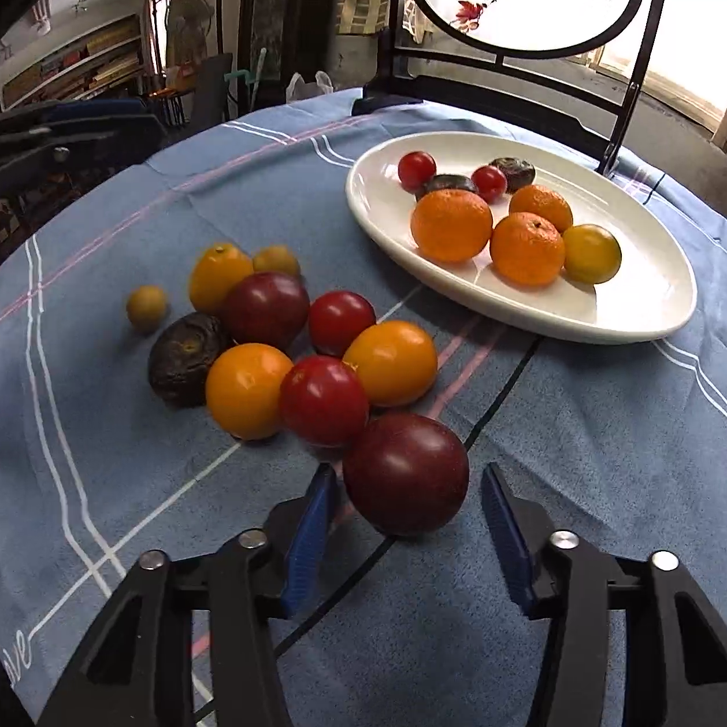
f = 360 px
Once the image is turned upside down by a half-turn rotation, is the tomato at x=322, y=398 on the right or left of the dark wrinkled fruit at x=181, y=356? Answer: left
Is this statement false or true: the dark wrinkled fruit at x=181, y=356 is not to the right of the tomato at x=322, y=398? Answer: true
